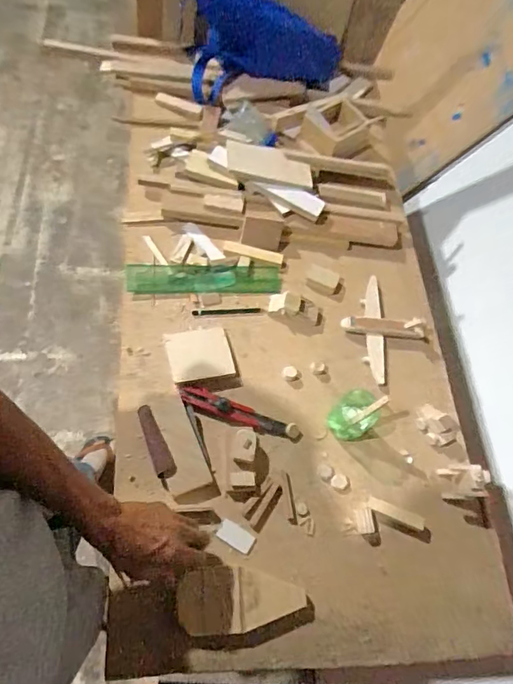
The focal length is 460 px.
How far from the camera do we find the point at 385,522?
63.6cm

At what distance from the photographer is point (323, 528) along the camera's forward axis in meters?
0.625

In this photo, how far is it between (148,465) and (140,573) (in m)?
0.159

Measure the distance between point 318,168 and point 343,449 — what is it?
52.1cm

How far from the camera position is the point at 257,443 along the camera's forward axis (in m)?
0.663

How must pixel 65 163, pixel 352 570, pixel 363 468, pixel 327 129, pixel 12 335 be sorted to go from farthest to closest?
pixel 65 163, pixel 12 335, pixel 327 129, pixel 363 468, pixel 352 570

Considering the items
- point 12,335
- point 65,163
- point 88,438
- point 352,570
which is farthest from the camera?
point 65,163

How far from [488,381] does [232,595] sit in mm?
889

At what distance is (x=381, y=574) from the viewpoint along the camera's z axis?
0.606m

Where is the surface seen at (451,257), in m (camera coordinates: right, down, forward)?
(0.483, -0.205, 1.217)

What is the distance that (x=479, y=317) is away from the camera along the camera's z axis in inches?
46.88

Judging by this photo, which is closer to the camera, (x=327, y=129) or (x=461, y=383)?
(x=327, y=129)

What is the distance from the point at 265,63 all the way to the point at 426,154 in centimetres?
53.7

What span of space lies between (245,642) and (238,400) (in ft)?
1.048

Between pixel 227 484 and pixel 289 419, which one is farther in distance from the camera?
pixel 289 419

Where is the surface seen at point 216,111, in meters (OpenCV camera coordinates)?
(-0.083, -0.444, 0.923)

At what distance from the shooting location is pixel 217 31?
94.5cm

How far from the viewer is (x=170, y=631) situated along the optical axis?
0.540 meters

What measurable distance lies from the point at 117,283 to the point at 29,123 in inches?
32.59

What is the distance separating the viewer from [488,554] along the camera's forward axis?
25.17 inches

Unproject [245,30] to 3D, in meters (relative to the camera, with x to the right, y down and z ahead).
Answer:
(-0.028, -0.605, 0.942)

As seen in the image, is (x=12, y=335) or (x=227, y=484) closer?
(x=227, y=484)

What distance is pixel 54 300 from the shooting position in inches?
62.11
